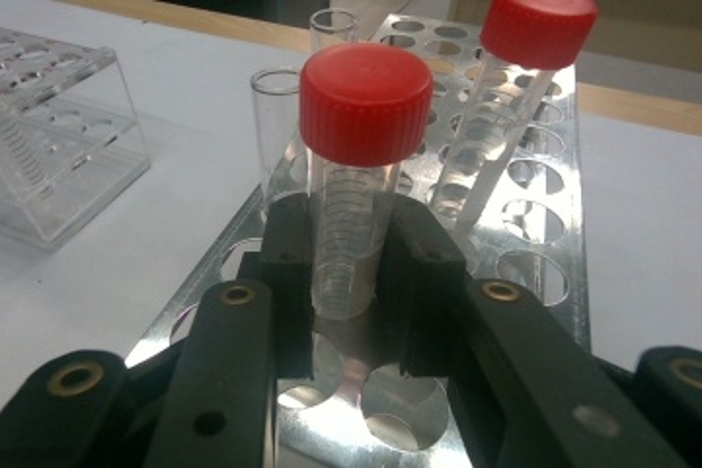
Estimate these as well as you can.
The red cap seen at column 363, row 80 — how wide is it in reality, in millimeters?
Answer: 18
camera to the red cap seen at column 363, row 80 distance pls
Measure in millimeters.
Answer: 57
